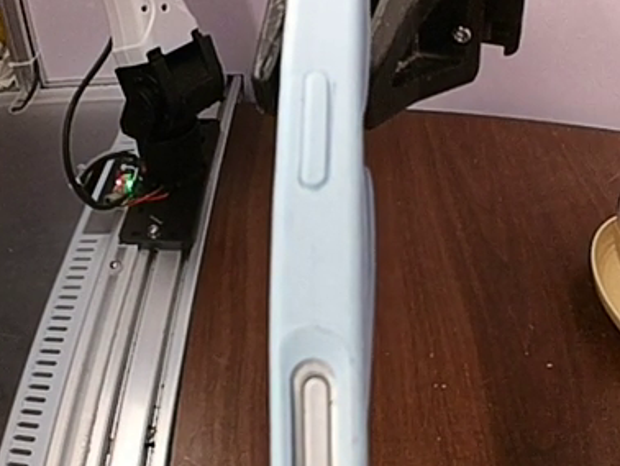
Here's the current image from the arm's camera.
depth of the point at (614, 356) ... 41 centimeters.
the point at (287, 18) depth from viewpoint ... 8 centimeters.
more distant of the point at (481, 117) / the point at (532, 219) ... The point at (481, 117).
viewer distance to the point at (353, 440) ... 6 centimeters.
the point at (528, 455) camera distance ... 35 centimeters.
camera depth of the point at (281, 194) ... 7 centimeters.
